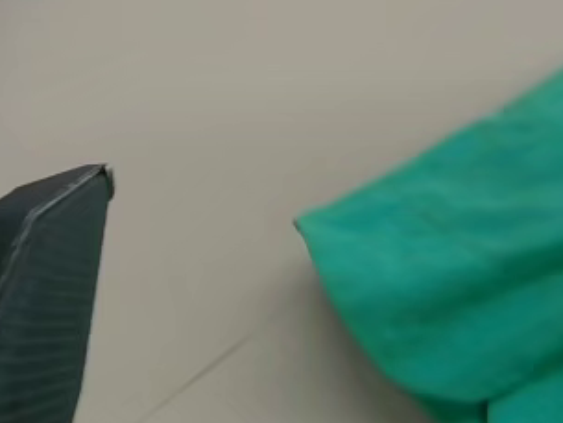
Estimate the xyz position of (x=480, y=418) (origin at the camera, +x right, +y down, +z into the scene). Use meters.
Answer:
(0.044, 0.046, 0.169)

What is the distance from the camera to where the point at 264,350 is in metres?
0.20

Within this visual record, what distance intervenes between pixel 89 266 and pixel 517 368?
0.11 m

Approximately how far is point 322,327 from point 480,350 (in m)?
0.04

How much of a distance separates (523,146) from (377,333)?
0.208ft

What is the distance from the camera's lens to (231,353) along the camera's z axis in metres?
0.20

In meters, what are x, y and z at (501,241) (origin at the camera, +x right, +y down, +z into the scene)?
(0.052, 0.007, 0.175)

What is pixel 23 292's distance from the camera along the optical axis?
0.07 metres

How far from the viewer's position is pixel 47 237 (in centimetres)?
7.7

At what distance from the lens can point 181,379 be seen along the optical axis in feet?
0.67

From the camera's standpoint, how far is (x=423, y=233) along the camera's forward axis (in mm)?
183

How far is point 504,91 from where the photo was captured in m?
0.21

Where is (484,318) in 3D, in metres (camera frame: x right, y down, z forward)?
(0.047, 0.024, 0.173)

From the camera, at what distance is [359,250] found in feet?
0.60

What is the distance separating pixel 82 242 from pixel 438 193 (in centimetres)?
12.0

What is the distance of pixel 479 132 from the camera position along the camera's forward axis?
0.20 metres

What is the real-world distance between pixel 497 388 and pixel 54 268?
0.391 ft
